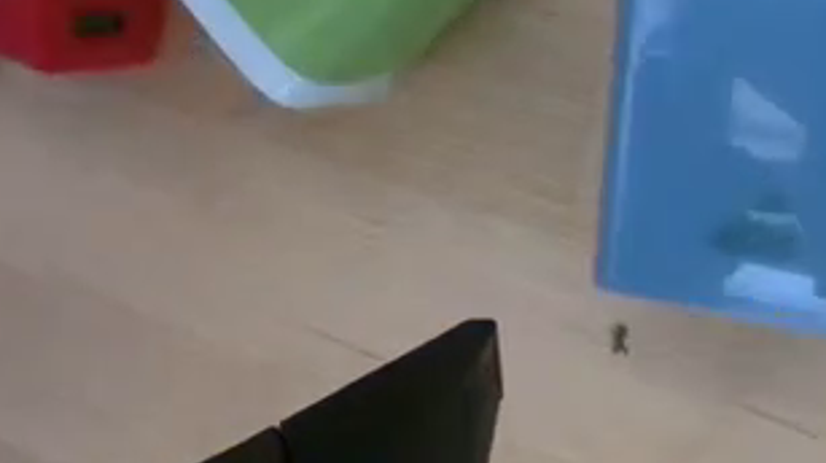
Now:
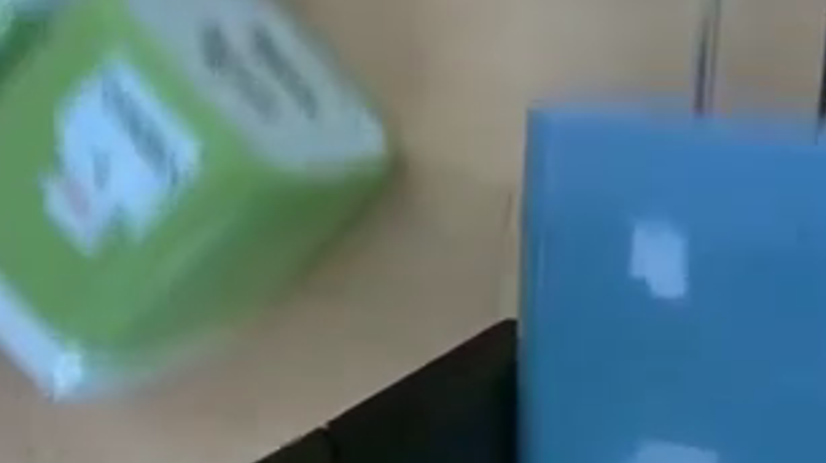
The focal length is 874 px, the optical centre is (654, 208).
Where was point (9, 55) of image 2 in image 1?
out of view
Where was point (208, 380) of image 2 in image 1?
[357, 132]
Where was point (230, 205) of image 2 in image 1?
out of view
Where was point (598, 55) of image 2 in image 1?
out of view
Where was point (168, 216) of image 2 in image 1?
out of view
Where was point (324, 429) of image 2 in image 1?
on the gripper
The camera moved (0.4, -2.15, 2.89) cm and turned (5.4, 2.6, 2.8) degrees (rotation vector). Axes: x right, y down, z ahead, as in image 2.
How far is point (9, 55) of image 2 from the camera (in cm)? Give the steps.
Same point in image 1: out of view, so can't triangulate
Depth ≈ 9.3 cm
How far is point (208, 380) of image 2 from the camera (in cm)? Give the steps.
Same point in image 1: (357, 132)
Lens distortion: small
Without the rotation = (357, 132) rotated by (-5.4, -2.6, -2.8) degrees = (312, 230)
Disparity in y = 230 - 380 = -150 px
Pixels from centre = 230 - 208 = 22 px
Depth = (focal length × move down - pixels from centre × move ahead) / disparity = (874 × (-2.15) - 22 × 2.89) / (-150) = (-1879.1 - 63.58) / (-150) = -1942.68 / (-150) = 13.0 cm
